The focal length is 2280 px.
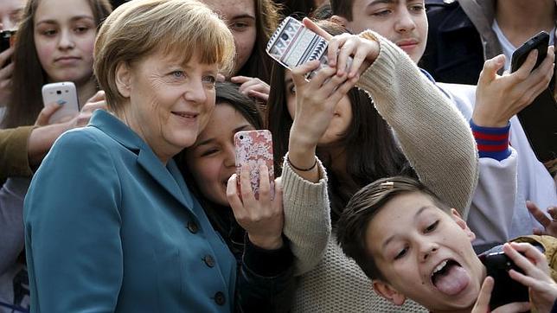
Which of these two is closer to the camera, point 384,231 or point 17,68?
point 384,231

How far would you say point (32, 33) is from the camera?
9.31 metres

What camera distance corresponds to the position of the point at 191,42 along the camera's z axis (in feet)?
22.1

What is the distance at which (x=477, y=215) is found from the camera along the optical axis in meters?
7.49

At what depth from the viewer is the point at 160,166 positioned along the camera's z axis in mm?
6699

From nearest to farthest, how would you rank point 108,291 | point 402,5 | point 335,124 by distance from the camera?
point 108,291, point 335,124, point 402,5

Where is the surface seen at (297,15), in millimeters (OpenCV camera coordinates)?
(81, -584, 9469)

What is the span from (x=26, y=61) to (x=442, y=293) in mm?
3637

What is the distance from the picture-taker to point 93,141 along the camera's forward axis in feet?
20.7

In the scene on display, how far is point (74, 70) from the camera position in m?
9.12

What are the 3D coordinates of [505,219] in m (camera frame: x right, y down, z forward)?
(0.74, 0.20, 7.44)

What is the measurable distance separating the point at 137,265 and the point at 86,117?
7.03ft

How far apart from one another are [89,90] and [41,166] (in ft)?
9.87

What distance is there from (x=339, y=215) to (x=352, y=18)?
1.87m

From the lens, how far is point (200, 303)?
649 cm

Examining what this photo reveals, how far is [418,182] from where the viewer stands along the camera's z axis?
6711mm

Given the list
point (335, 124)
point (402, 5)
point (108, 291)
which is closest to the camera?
point (108, 291)

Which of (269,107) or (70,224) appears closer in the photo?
(70,224)

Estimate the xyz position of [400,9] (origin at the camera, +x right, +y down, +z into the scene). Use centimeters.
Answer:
(46, -55, 861)

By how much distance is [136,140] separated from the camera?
262 inches

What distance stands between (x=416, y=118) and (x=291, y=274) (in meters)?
0.59

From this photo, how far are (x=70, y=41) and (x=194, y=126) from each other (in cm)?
237

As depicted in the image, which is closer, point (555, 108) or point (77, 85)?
point (555, 108)
